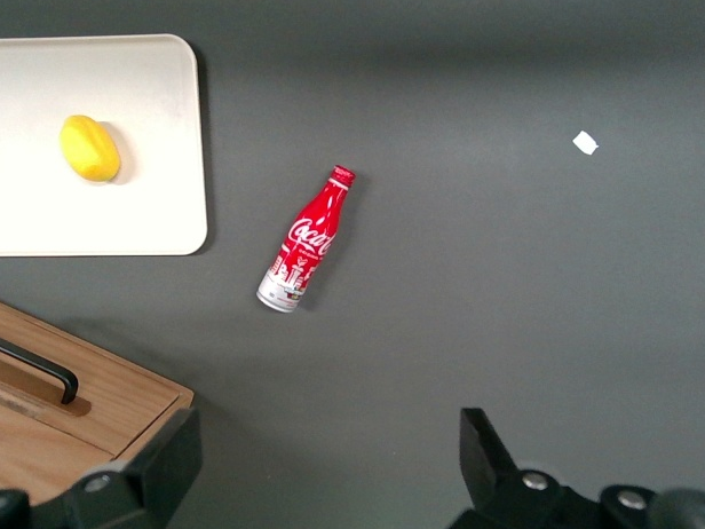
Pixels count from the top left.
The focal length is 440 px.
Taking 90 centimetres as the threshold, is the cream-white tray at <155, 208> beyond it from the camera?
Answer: no
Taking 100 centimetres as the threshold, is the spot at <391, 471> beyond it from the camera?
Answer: no
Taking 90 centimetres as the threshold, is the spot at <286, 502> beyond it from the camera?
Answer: no
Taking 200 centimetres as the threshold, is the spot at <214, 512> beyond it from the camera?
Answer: no
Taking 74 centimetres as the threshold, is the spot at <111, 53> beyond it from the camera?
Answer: no
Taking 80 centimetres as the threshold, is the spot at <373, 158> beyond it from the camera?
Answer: no
